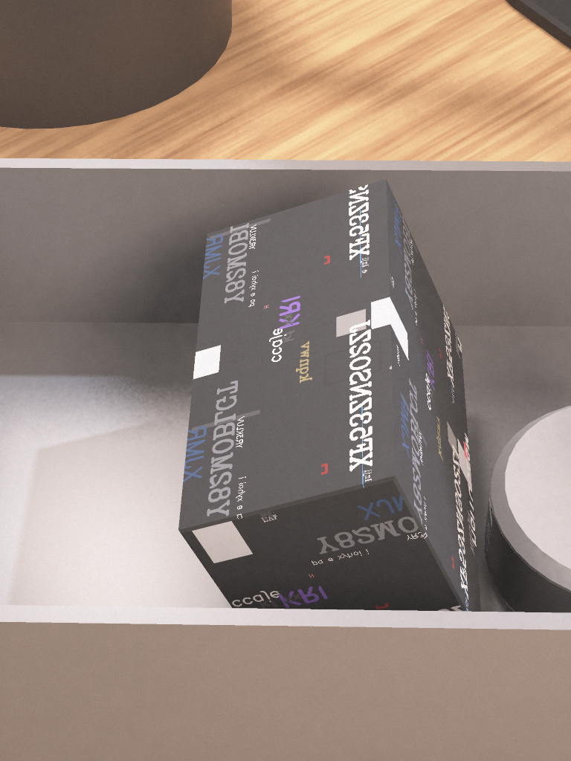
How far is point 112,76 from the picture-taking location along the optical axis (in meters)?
0.689

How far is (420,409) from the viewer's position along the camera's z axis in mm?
471

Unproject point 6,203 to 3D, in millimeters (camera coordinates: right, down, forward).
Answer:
(-98, -63, 567)

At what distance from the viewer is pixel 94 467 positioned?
0.552 metres

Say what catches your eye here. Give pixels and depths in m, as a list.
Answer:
- box (328, 417): 0.446 m

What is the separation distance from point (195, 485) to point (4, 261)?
17.4 cm

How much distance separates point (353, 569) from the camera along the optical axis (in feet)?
1.466

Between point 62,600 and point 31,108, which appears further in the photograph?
point 31,108

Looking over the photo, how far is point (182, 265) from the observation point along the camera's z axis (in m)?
0.585

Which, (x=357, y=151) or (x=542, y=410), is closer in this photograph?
(x=542, y=410)

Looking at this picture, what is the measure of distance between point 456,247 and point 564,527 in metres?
0.131

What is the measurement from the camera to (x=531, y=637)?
415mm

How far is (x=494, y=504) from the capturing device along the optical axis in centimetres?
49.6

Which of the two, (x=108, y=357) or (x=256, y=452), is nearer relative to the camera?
(x=256, y=452)

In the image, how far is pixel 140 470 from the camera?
551 mm

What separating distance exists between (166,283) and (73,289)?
3.5 cm

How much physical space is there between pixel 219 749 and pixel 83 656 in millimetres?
55

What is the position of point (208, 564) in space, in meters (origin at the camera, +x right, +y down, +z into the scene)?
(-0.021, 0.051, 0.447)
